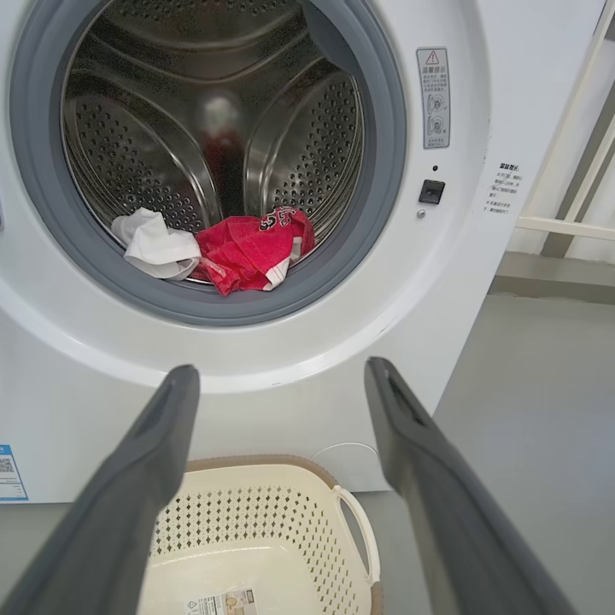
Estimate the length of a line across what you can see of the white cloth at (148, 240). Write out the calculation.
Real span ≈ 9.6 cm
Opposite edges: (115, 219), (193, 269)
Apparent span = √((193 - 115)² + (269 - 219)²) = 93 px
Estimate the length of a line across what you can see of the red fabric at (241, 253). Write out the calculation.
Real span ≈ 12.7 cm
Opposite edges: (200, 262), (313, 239)
Apparent span = √((313 - 200)² + (262 - 239)²) = 115 px
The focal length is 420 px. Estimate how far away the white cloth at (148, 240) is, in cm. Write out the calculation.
Depth = focal length · real span / apparent span = 420 · 9.6 / 93 = 43.4 cm
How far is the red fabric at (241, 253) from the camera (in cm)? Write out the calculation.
Depth = focal length · real span / apparent span = 420 · 12.7 / 115 = 46.4 cm
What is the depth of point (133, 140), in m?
0.563
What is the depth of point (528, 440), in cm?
73.8
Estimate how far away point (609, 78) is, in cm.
114.0
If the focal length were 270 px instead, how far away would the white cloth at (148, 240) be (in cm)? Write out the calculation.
Depth = focal length · real span / apparent span = 270 · 9.6 / 93 = 27.9 cm
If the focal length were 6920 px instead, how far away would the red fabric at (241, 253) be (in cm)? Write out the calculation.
Depth = focal length · real span / apparent span = 6920 · 12.7 / 115 = 764.2 cm
